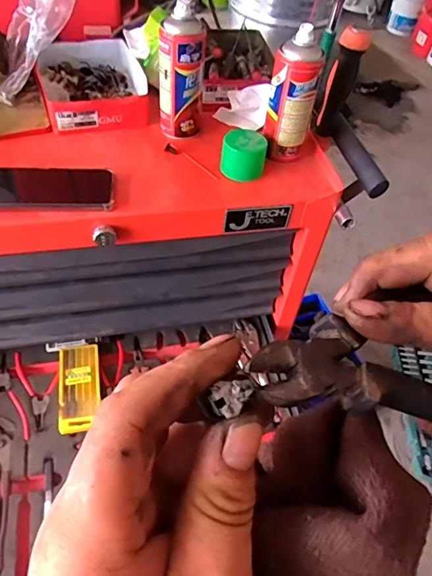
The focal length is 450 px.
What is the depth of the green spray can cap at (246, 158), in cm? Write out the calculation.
Edges: (243, 129), (243, 182)
Real size ~ 7.8 cm
Size in pixels = 182 - 129 = 53 px
Distance from the camera = focal length * real size / size in pixels = 450 * 7.8 / 53 = 66.2 cm
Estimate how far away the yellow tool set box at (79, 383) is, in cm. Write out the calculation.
Edges: (79, 345), (79, 433)
Real size ~ 15.3 cm
Size in pixels = 433 - 345 = 88 px
Distance from the camera = focal length * real size / size in pixels = 450 * 15.3 / 88 = 78.2 cm
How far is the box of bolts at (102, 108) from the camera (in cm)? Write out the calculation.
Edges: (39, 84), (148, 84)
Real size ~ 18.2 cm
Size in pixels = 148 - 39 = 109 px
Distance from the camera = focal length * real size / size in pixels = 450 * 18.2 / 109 = 75.1 cm
